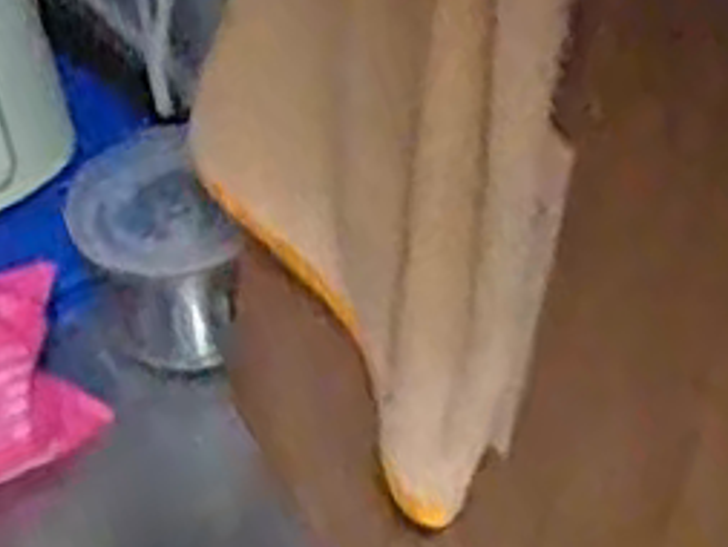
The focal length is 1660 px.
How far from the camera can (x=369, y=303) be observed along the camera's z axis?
0.606m

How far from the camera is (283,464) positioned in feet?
2.551

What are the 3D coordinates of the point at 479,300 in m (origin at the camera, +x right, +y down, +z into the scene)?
(0.038, 0.009, 0.551)

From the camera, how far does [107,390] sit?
806 millimetres

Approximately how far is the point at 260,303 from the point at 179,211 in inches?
2.51

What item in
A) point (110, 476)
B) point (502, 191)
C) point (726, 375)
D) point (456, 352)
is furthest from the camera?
point (110, 476)

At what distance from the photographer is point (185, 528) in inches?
31.86

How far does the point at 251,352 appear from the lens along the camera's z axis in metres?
0.802

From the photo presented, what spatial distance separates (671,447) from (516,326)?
69mm

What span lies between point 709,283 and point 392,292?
0.158 m

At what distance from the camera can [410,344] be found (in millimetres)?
597

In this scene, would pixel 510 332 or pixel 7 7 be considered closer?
pixel 510 332

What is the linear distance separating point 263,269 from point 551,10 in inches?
13.04

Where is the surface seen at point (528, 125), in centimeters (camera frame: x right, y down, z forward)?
(4.9, -4.4, 50.0)

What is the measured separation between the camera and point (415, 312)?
1.936 ft

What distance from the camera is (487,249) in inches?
21.17

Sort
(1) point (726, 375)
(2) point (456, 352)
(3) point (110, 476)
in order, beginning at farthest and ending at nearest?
(3) point (110, 476) → (2) point (456, 352) → (1) point (726, 375)

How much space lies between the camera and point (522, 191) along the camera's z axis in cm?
51.4

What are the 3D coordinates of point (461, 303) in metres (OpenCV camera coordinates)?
(0.033, 0.010, 0.564)

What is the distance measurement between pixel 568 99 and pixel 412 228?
9.6 centimetres

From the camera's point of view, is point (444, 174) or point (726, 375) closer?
point (726, 375)

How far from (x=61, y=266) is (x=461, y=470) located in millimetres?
287
